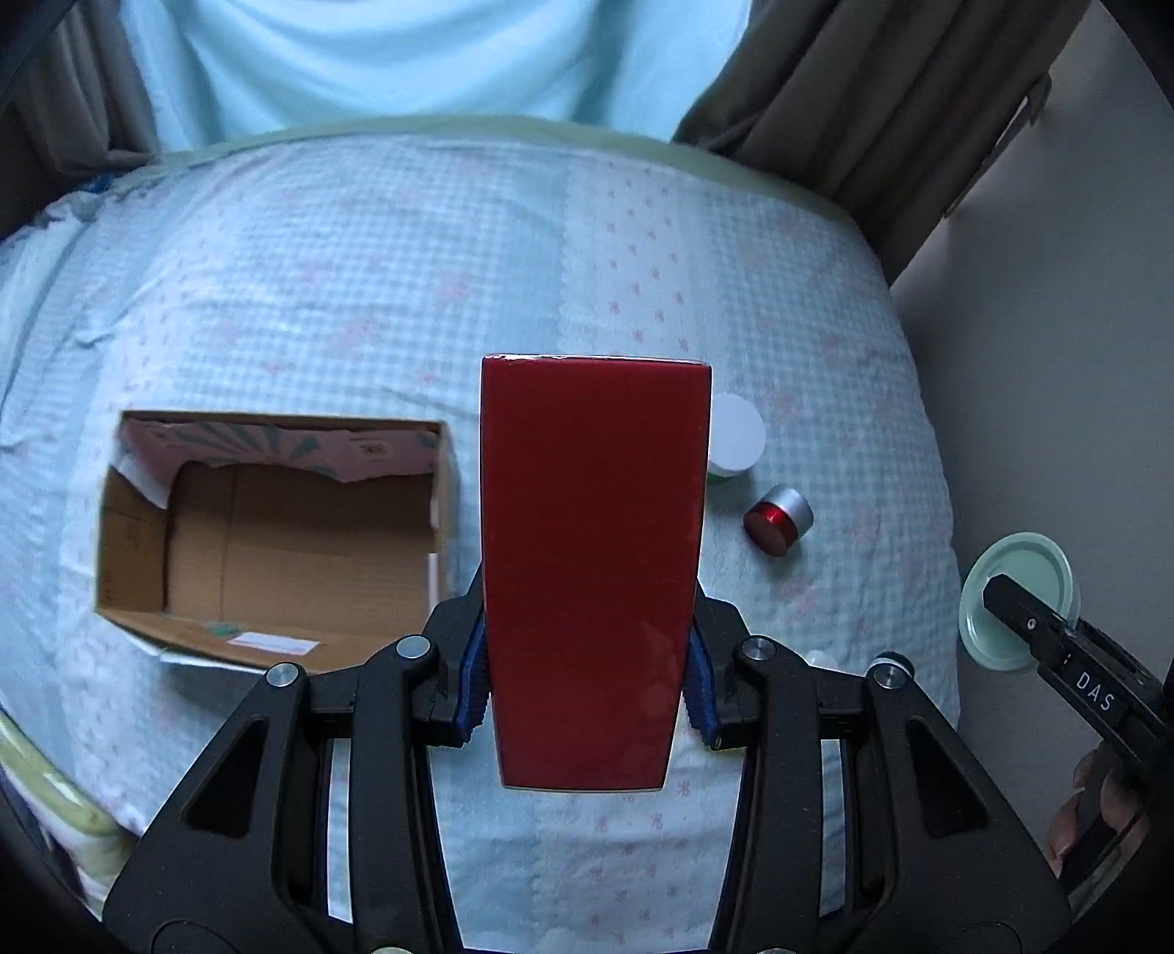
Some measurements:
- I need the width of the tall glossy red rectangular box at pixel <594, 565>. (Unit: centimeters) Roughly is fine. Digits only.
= 5
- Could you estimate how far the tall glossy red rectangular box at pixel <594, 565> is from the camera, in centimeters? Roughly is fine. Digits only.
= 10
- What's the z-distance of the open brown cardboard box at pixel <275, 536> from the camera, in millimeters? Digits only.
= 339
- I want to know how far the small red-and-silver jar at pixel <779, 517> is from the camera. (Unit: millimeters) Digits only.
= 392
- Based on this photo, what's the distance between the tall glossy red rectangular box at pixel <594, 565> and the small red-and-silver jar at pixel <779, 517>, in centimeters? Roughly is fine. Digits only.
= 35
